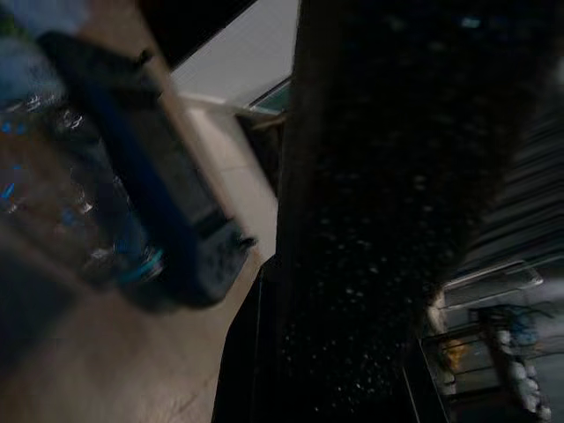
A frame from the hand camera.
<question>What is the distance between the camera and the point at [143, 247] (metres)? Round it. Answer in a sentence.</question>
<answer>The estimated depth of the point at [143, 247] from the camera is 0.21m.</answer>
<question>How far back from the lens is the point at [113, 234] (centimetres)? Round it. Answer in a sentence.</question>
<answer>In this image, the depth of the point at [113, 234] is roughly 20cm.</answer>
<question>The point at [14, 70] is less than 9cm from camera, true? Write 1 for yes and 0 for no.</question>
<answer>0</answer>
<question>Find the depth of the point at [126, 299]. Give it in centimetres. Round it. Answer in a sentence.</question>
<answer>The point at [126, 299] has a depth from the camera of 21cm.</answer>
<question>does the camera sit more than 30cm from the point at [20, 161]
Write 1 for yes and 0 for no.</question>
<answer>0</answer>
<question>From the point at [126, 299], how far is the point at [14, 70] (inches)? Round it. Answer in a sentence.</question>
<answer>The distance of the point at [126, 299] from the point at [14, 70] is about 5in.</answer>
